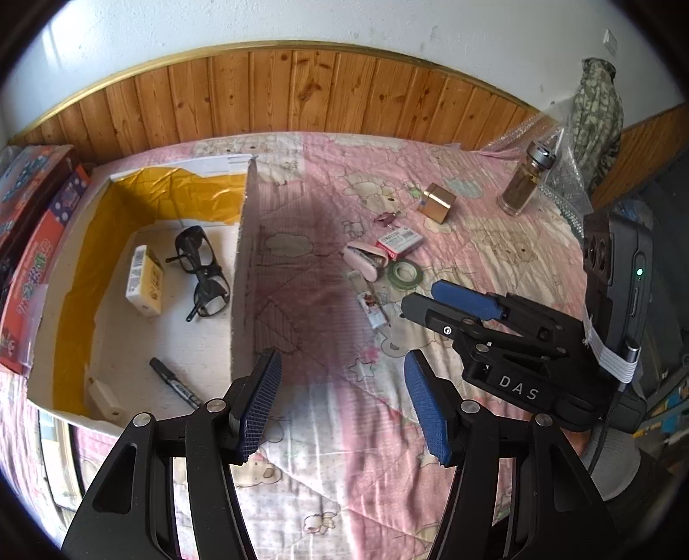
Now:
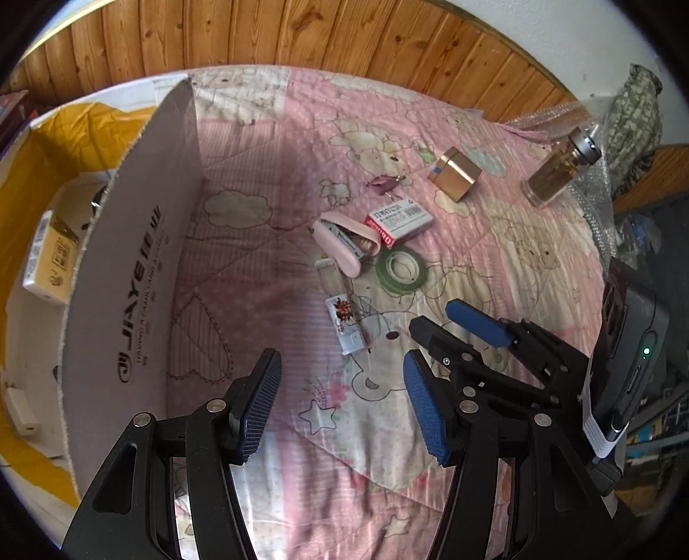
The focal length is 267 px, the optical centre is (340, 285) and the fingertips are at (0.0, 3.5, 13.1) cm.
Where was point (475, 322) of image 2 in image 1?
[463, 299]
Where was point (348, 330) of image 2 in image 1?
[374, 312]
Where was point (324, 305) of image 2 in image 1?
[357, 299]
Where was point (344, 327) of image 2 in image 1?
[371, 310]
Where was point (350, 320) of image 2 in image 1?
[374, 306]
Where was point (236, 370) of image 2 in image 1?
[304, 344]
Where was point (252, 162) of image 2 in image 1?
[292, 212]
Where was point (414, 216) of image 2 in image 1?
[409, 238]
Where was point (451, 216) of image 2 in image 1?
[437, 234]
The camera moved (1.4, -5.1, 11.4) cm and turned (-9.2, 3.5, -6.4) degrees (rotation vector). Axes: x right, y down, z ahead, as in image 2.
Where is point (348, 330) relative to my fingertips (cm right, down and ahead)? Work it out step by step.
In image 1: (374, 312)
Lens distortion: small
Without the rotation = (374, 312) rotated by (9.2, -3.5, 6.4) degrees = (357, 272)
Shift in y = 272 - 330 = -58 px
Pixels from centre = 272 - 285 = -13 px
Depth = (focal length × move down - pixels from centre × move ahead) / shift = (267 × (-5.1) - (-13) × 11.4) / (-58) = (-1361.7 - (-148.2)) / (-58) = -1213.5 / (-58) = 20.9 cm
Right of the camera = (x - centre x) × depth / focal length = (348 - 340) × 20.9 / 267 = 0.6 cm
Down from the camera = (y - centre y) × depth / focal length = (330 - 285) × 20.9 / 267 = 3.5 cm
From the fingertips = (right, down, depth) - fingertips = (0.6, 3.5, 20.9) - (0.0, 3.5, 13.1) = (0.6, 0.0, 7.8) cm
Between the fingers? no
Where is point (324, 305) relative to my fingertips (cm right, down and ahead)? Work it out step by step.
In image 1: (357, 299)
Lens distortion: small
Without the rotation = (357, 299) rotated by (9.2, -3.5, 6.4) degrees = (341, 257)
Shift in y = 257 - 305 = -48 px
Pixels from centre = 257 - 285 = -28 px
Depth = (focal length × move down - pixels from centre × move ahead) / shift = (267 × (-5.1) - (-28) × 11.4) / (-48) = (-1361.7 - (-319.2)) / (-48) = -1042.5 / (-48) = 21.7 cm
Right of the camera = (x - centre x) × depth / focal length = (324 - 340) × 21.7 / 267 = -1.3 cm
Down from the camera = (y - centre y) × depth / focal length = (305 - 285) × 21.7 / 267 = 1.6 cm
From the fingertips = (right, down, depth) - fingertips = (-1.3, 1.6, 21.7) - (0.0, 3.5, 13.1) = (-1.3, -1.9, 8.6) cm
Between the fingers? no
